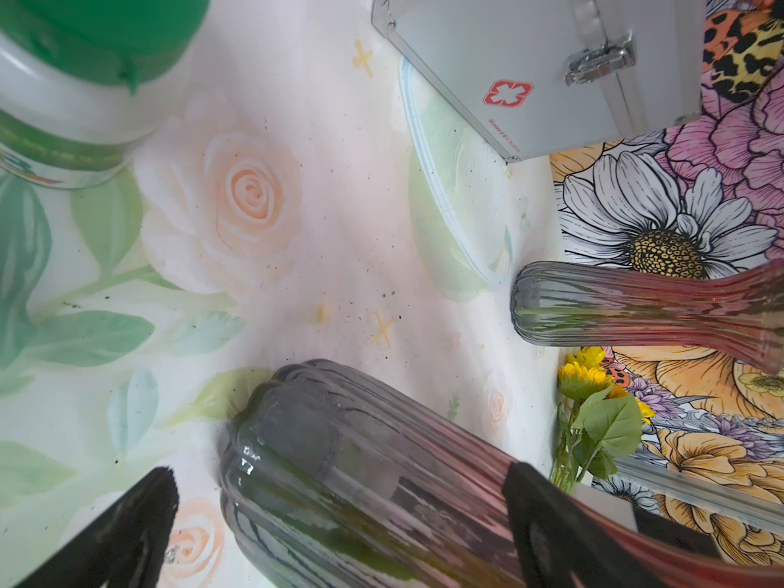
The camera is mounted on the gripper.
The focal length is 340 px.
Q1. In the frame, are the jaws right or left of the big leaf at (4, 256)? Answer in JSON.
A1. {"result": "right"}

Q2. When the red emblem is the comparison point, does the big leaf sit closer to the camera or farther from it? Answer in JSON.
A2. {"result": "closer"}

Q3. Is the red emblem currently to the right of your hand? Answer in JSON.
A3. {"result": true}

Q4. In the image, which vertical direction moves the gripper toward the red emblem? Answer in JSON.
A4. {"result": "up"}

